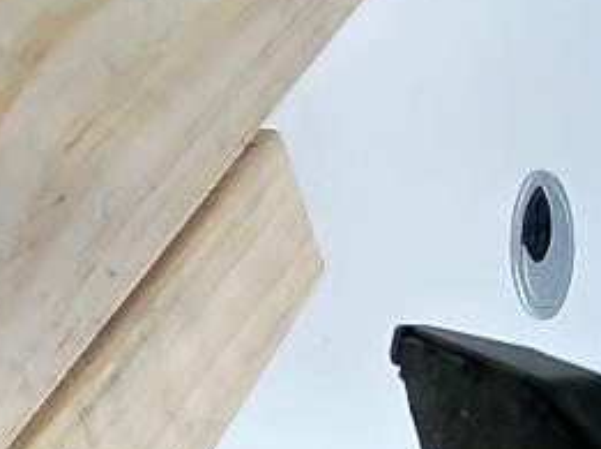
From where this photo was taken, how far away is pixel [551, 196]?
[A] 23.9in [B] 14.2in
B
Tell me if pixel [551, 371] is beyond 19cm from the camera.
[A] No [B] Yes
A
